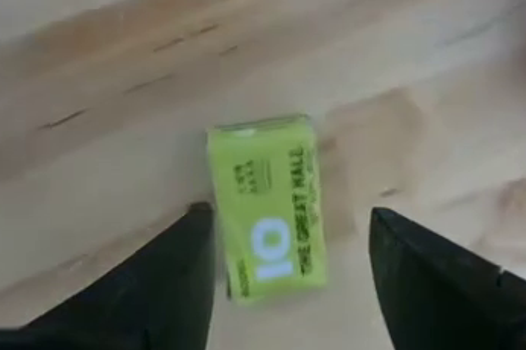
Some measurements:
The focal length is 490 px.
What's the fingertip-to-target distance if the target is the small yellow-green box at 260,151? Tell me briefly. Answer: Estimated at 1.1 inches.
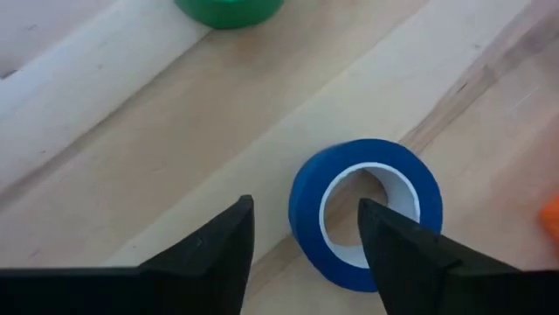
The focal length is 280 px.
What's the fingertip-to-target distance if the target is the blue tape roll at 377,156? Tell me briefly. Answer: Estimated at 1.5 inches.
